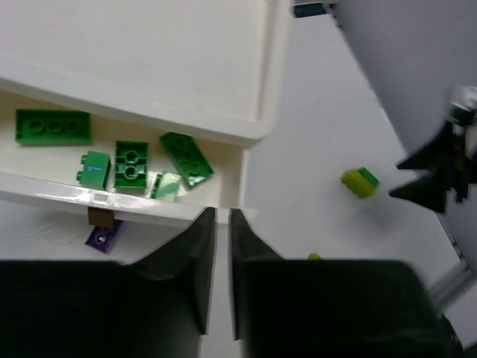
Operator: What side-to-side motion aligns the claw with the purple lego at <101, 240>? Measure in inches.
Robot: That's 7.1 in to the left.
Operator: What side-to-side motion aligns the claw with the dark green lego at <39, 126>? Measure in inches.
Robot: That's 7.2 in to the left.
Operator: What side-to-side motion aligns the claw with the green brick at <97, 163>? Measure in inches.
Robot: That's 4.7 in to the left.
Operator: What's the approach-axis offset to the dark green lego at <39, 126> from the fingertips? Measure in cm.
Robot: 13.5 cm more.
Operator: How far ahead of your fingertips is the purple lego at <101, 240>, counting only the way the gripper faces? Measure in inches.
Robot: 4.4 in.
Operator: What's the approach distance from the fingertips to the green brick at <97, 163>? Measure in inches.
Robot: 3.9 in along the approach axis.
